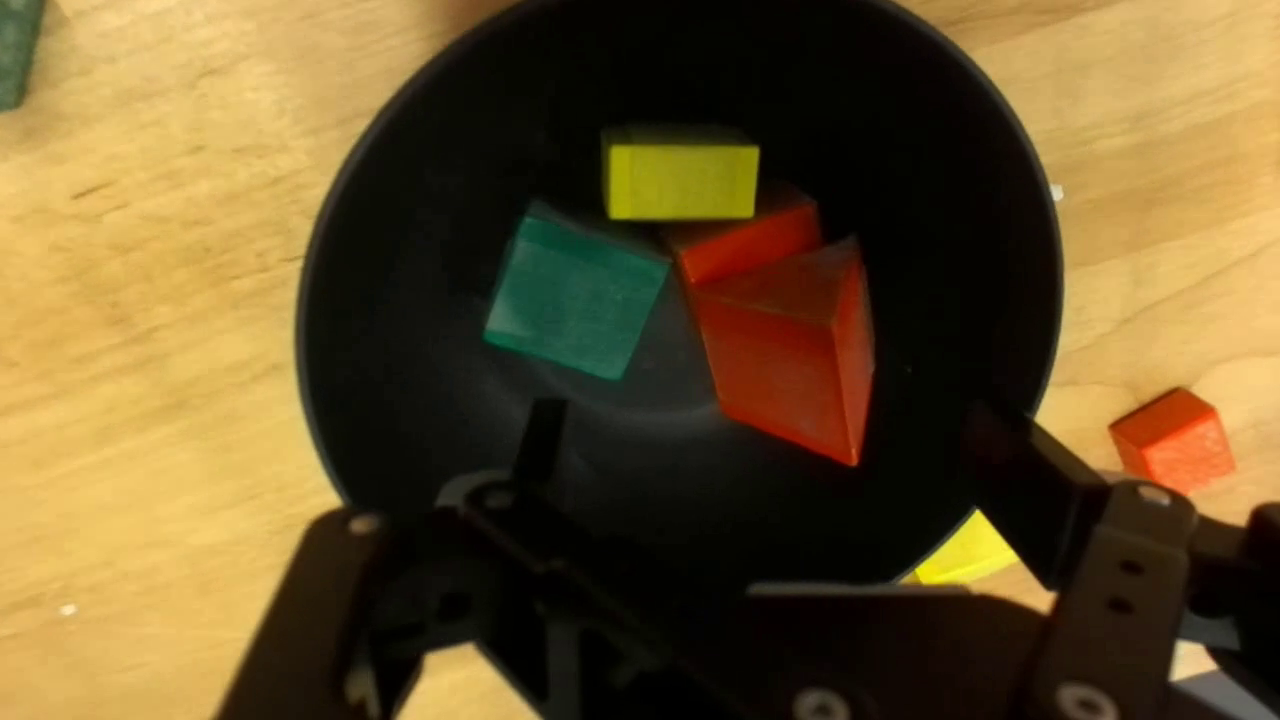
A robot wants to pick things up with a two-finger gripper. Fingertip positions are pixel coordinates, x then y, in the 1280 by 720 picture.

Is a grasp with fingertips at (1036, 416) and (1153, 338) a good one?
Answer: No

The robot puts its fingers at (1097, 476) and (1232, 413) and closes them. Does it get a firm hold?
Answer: Yes

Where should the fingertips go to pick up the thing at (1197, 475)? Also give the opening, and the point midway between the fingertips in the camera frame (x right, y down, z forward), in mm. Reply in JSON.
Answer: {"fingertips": [[1094, 473], [1230, 403]], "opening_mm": 51, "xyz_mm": [188, 27, 266]}

